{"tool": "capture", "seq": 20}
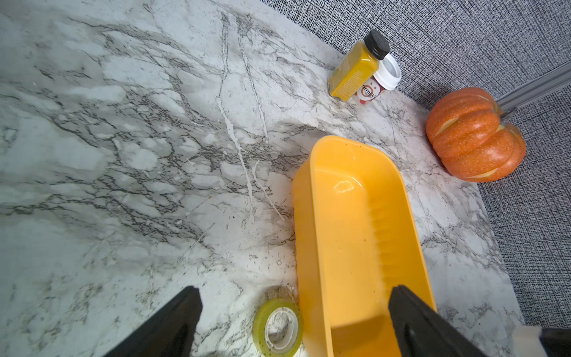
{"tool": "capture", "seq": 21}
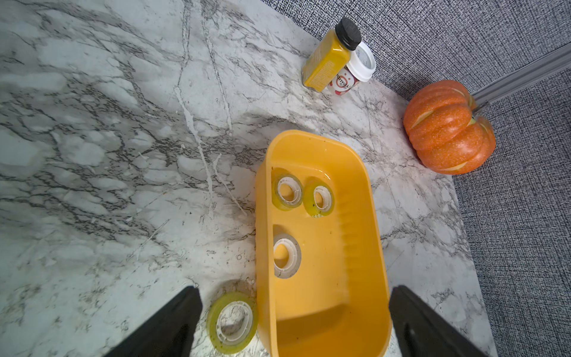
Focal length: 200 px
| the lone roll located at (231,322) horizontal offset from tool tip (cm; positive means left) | +6.2 |
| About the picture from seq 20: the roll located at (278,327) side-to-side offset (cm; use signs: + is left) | +1.3 |
